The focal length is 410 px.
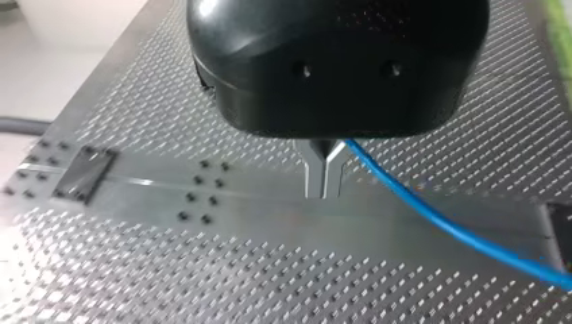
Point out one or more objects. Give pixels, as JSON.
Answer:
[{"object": "blue cable", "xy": [431, 216]}]

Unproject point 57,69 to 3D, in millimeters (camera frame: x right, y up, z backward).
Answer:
(-413, 186, -727)

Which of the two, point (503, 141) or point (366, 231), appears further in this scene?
point (503, 141)

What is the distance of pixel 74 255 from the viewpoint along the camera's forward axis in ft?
1.58

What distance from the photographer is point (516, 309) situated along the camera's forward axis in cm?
43.4

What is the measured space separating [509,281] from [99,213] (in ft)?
1.62

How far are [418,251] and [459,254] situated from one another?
4.6 cm

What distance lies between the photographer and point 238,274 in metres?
0.47

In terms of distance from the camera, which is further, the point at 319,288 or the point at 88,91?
the point at 88,91

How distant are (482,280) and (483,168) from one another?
6.75 inches

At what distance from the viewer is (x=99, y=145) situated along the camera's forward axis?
596mm

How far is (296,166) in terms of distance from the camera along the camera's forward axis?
1.857 ft

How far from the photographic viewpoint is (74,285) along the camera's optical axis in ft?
1.51

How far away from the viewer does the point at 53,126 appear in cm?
62.2

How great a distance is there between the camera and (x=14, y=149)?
0.63 meters

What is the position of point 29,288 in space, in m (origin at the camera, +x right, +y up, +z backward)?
(-0.292, -0.126, -0.458)

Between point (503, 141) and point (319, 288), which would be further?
point (503, 141)

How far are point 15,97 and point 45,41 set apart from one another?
161 mm
